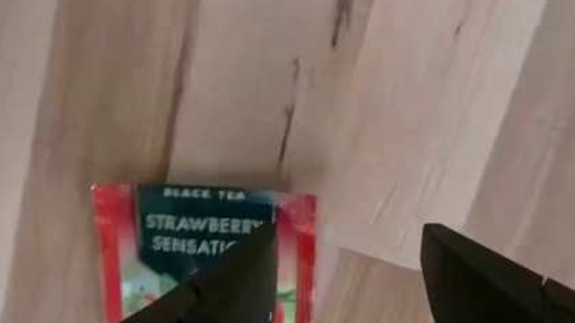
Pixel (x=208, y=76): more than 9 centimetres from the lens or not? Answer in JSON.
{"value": true}
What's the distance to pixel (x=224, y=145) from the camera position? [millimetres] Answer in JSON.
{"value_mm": 132}
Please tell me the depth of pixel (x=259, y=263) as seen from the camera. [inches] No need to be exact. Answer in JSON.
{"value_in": 3}
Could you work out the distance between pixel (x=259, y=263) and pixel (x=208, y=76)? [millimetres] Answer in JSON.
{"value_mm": 66}
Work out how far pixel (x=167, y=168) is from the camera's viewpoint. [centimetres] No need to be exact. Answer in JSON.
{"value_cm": 14}
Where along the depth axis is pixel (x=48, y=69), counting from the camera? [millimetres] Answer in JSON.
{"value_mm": 136}
